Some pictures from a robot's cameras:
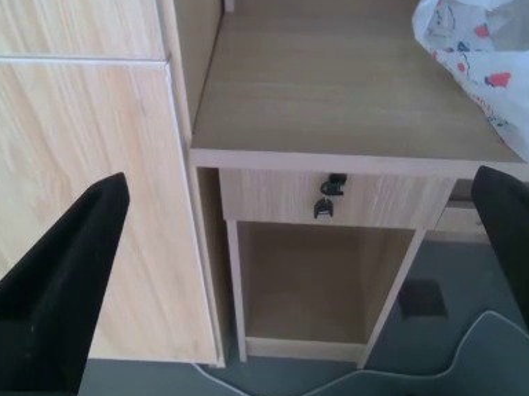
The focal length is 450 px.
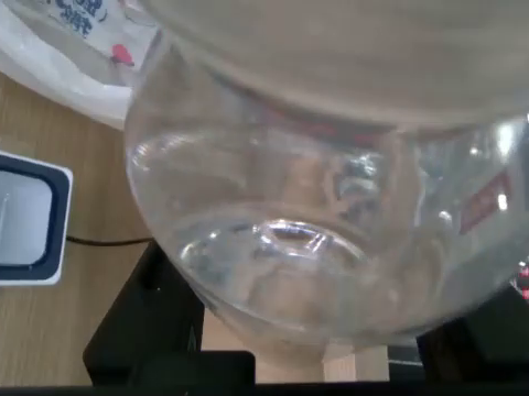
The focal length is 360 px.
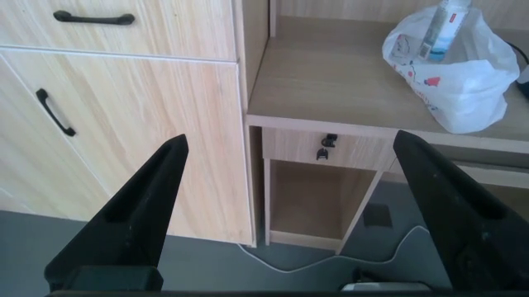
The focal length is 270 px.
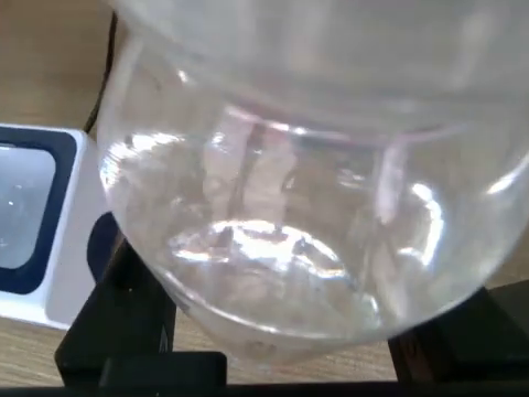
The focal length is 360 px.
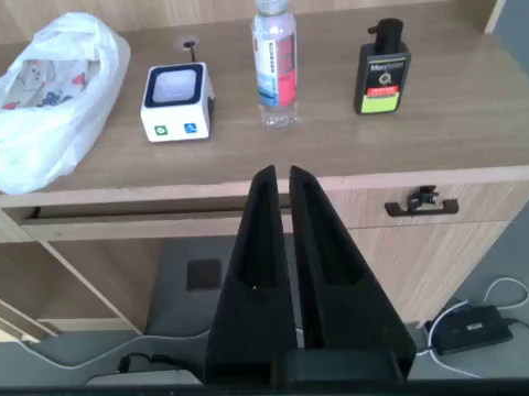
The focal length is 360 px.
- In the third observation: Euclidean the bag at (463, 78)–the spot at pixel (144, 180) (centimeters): 52.1
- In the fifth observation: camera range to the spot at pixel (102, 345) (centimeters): 99.2
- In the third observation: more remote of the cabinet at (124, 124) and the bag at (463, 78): cabinet
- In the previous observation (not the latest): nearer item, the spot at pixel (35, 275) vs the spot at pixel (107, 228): spot at pixel (35, 275)
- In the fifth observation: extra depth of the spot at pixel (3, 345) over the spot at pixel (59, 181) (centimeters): 49.4
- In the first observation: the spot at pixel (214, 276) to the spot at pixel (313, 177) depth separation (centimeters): 16.8
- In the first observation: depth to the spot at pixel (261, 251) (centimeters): 104.6
